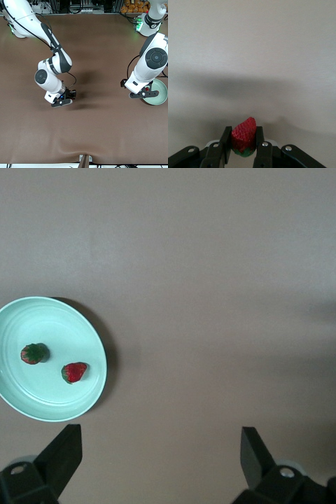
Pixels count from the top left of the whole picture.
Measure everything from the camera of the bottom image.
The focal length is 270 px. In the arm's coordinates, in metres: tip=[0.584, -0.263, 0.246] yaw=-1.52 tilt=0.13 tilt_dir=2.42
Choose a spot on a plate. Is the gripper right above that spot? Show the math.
Plate: pixel (58, 326)
Where the gripper would land: (186, 350)
Offset right in the picture ≈ -0.196 m
Offset up in the picture ≈ 0.039 m
Picture right, in the arm's axes = (cos(yaw), sin(yaw)) = (cos(-1.52), sin(-1.52)) = (0.051, -0.999)
Picture up, in the arm's axes = (-sin(yaw), cos(yaw)) = (0.999, 0.051)
Move = offset right × picture right + offset up × picture up = -0.196 × (0.051, -0.999) + 0.039 × (0.999, 0.051) = (0.029, 0.198) m
New position = tip + move = (0.584, -0.263) + (0.029, 0.198) = (0.613, -0.065) m
Length of the move = √(0.029² + 0.198²) = 0.200 m
Lined up (within 0.02 m)? 0.200 ≥ 0.02, so no
